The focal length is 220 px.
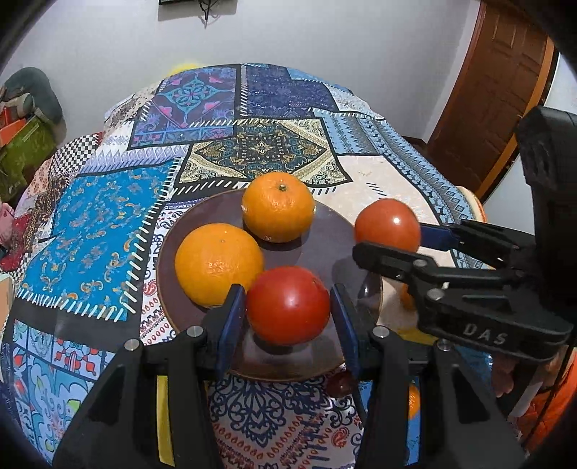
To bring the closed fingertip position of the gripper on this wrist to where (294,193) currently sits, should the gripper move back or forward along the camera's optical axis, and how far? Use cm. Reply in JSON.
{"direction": "forward", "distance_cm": 6.1}

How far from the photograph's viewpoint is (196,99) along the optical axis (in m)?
0.36

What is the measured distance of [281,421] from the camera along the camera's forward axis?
0.11m

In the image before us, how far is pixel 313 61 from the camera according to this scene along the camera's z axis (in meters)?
1.06

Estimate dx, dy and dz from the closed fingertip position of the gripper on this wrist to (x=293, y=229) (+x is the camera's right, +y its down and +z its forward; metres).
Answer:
(0.004, -0.037, 0.061)

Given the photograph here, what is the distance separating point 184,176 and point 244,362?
238mm

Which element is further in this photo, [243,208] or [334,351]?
[243,208]

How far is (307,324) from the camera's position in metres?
0.10

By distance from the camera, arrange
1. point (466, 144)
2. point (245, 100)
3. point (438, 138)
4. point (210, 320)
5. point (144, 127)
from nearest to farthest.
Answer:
point (210, 320)
point (144, 127)
point (245, 100)
point (466, 144)
point (438, 138)

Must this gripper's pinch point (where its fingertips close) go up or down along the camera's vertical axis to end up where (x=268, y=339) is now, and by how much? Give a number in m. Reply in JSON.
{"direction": "down", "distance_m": 0.020}

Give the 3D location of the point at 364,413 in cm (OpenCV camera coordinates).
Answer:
(5.8, 13.9, 12.0)

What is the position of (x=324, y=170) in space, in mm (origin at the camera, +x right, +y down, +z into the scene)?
(53, -94, 322)

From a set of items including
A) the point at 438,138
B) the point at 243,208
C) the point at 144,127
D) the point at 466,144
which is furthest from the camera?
the point at 438,138

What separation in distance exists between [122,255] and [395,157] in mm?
425

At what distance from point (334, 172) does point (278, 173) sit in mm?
149

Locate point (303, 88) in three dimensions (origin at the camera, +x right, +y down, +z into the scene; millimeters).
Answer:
(34, -342, 447)

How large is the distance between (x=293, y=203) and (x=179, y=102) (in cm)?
36.5

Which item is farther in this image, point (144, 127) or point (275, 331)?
point (144, 127)

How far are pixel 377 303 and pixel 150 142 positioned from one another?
0.41 meters

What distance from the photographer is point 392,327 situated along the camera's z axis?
174mm

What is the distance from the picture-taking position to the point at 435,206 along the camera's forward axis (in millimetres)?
255

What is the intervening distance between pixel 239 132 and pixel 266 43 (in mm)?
1044

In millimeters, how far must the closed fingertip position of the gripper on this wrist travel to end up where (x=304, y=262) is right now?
76

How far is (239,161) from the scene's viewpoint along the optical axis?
0.31 m

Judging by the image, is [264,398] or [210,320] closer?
[210,320]

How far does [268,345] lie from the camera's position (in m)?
0.14

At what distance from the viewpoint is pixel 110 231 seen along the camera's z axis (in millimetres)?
183
